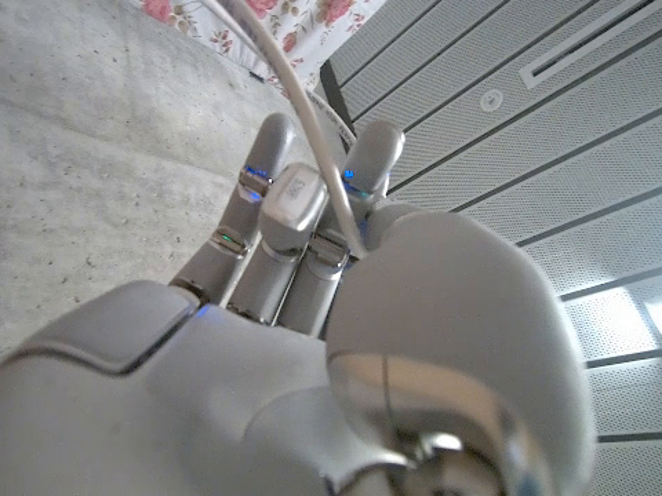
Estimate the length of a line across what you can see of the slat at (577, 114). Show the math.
True size ≈ 16.4 cm
Opposite edges: (565, 94), (592, 139)
Size in pixels = sqrt((592 - 565)^2 + (139 - 94)^2) = 52 px
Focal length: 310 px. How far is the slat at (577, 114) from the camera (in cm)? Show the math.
Distance = focal length * true size / size in pixels = 310 * 16.4 / 52 = 97.8 cm
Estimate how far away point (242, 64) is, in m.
0.734
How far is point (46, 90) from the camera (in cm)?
50.6
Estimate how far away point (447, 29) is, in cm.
125.2
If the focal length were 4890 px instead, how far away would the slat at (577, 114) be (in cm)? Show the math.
Distance = focal length * true size / size in pixels = 4890 * 16.4 / 52 = 1542.2 cm
